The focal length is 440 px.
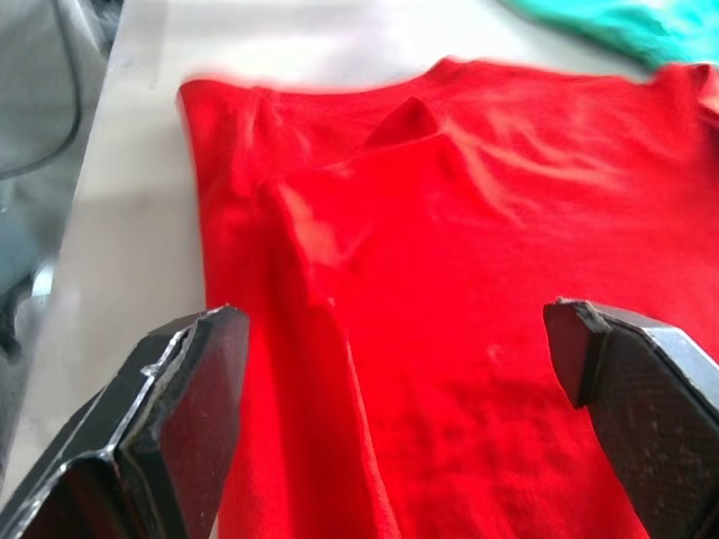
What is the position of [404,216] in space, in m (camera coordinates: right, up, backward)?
(0.020, 0.022, -0.192)

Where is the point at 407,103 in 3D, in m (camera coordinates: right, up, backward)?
(0.026, 0.087, -0.236)

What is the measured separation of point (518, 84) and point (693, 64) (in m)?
0.12

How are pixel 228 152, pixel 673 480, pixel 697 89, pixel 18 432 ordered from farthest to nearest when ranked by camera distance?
pixel 697 89 > pixel 228 152 > pixel 18 432 > pixel 673 480

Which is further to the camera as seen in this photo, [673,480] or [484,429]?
[484,429]

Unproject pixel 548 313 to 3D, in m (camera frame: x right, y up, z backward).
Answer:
(0.045, -0.011, -0.103)

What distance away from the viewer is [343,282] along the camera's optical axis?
17.1 cm

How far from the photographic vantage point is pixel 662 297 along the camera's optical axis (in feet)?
0.61

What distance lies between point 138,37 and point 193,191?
132 mm

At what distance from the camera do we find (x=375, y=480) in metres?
0.12

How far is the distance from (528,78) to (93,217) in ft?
0.86

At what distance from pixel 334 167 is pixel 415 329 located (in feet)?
0.26

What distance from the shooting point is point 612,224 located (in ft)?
0.69

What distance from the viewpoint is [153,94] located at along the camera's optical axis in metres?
0.23

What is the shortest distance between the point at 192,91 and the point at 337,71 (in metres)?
0.09

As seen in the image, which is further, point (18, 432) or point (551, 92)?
point (551, 92)

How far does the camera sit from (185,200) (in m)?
0.19

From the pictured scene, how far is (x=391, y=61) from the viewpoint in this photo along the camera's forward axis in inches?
11.11

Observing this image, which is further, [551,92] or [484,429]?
[551,92]

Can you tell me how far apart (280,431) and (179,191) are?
0.12 m

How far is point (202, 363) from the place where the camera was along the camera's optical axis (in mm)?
71

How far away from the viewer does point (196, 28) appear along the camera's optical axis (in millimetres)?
269

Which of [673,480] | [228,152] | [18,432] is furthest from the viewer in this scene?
[228,152]
